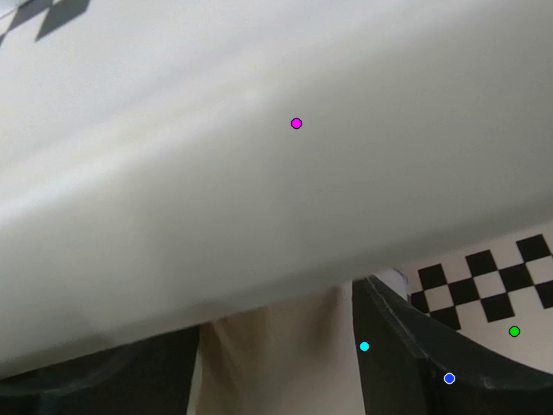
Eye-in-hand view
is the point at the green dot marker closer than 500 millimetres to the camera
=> Yes
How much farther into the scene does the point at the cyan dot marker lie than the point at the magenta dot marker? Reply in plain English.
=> The depth gap between the point at the magenta dot marker and the farther point at the cyan dot marker is 79 millimetres.
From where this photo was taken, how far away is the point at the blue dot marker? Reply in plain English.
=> The camera depth at the point at the blue dot marker is 67 millimetres.
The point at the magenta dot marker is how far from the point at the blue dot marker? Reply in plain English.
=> As the crow flies, the point at the blue dot marker to the point at the magenta dot marker is 44 millimetres.
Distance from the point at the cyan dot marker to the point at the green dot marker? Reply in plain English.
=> The estimated distance from the point at the cyan dot marker to the point at the green dot marker is 121 millimetres.
